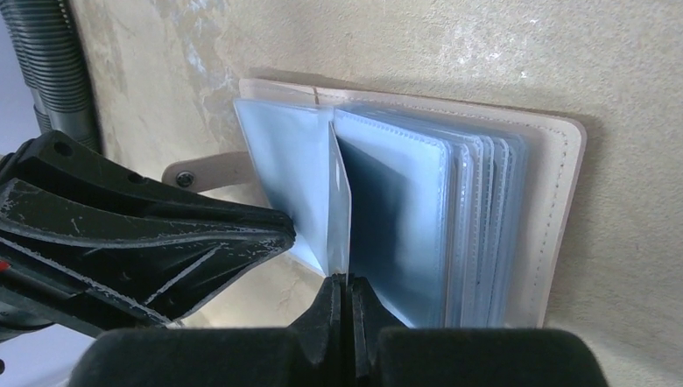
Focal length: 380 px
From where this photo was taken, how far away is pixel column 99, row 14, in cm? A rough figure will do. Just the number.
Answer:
34
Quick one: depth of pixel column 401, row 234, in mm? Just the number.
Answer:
125
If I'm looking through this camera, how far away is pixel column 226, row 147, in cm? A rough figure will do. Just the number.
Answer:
25
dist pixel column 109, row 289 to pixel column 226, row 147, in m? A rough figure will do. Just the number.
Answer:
0.11
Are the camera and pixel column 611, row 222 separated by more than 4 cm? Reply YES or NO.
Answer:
YES.
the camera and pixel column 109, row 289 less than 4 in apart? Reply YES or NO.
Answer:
NO.
